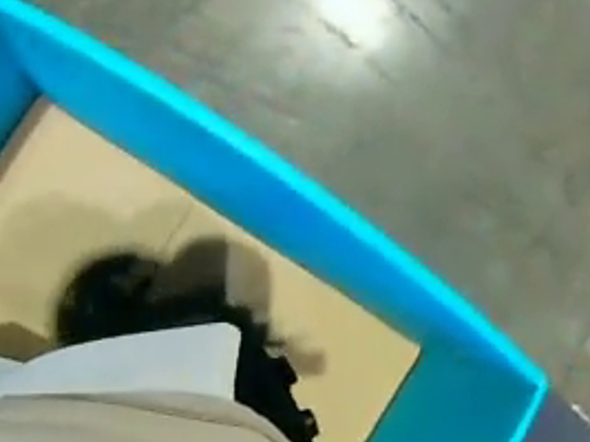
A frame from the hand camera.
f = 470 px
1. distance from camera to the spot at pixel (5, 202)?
Around 278 millimetres.
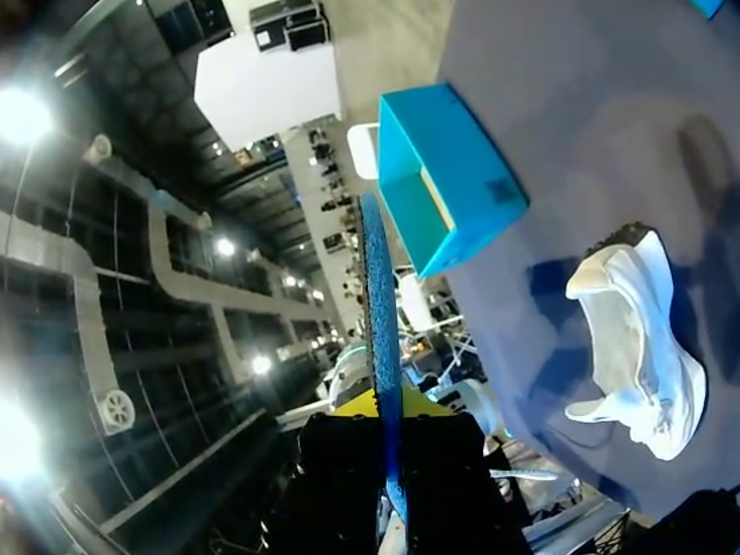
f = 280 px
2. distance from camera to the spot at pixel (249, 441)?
Around 5311 millimetres.
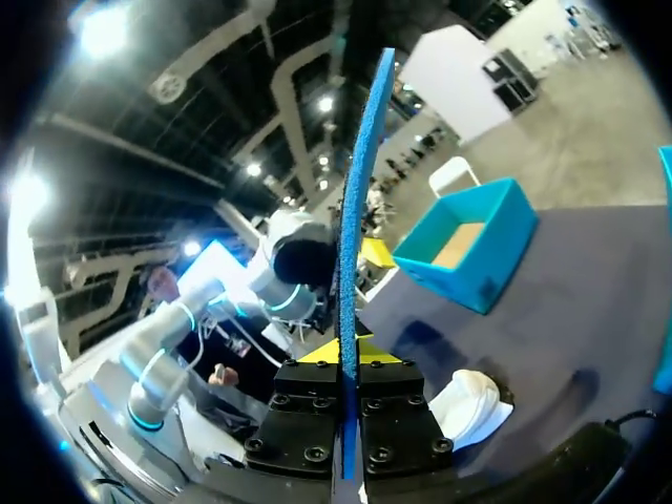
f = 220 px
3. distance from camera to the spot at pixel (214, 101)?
Around 3364 millimetres.
